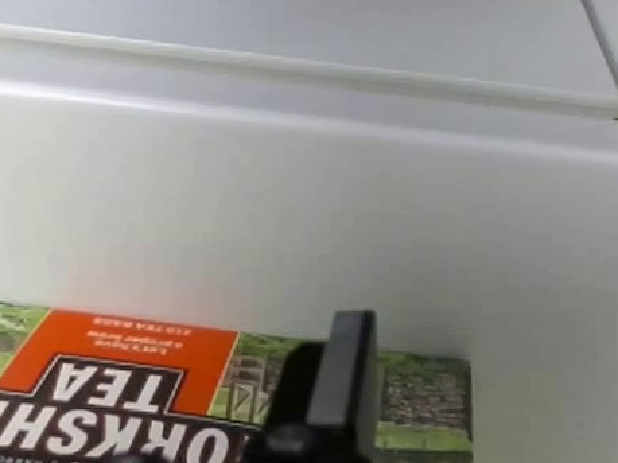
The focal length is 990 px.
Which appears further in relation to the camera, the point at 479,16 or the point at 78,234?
the point at 479,16

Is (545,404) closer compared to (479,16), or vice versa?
(545,404)

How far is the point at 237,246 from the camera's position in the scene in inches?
14.39

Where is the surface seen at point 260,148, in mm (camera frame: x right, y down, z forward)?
(-16, -29, 347)

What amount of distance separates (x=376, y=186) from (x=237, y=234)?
0.178ft

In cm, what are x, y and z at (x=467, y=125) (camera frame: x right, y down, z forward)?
(5.7, -3.8, 34.8)

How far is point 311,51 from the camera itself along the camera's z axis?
0.398 metres

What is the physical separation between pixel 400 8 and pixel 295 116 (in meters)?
0.146

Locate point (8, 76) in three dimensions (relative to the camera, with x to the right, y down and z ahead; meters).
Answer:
(-0.101, -0.053, 0.357)

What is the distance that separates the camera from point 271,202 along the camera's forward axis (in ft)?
1.165

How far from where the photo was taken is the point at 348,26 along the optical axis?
43.3 centimetres

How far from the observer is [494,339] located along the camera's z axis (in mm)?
370

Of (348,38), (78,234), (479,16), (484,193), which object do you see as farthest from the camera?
(479,16)

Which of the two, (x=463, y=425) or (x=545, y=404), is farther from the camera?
(x=545, y=404)

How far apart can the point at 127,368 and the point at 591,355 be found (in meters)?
0.171

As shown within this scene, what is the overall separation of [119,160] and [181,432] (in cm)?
9.7

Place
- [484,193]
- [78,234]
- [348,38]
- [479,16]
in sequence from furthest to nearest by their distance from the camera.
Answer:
[479,16] → [348,38] → [78,234] → [484,193]

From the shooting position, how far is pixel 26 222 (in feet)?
1.219

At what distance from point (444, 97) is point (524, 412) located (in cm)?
12.9

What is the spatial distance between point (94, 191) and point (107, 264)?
29 mm

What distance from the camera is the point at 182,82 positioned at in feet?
1.205

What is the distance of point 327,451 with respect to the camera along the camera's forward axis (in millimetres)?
119

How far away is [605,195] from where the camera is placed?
0.335 metres
